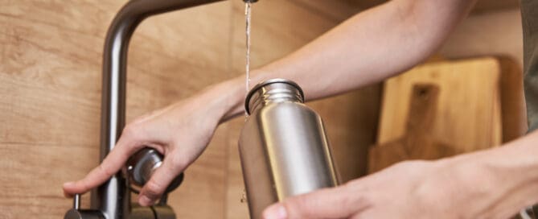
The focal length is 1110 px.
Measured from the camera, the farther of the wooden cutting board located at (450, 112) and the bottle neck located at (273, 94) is the wooden cutting board.
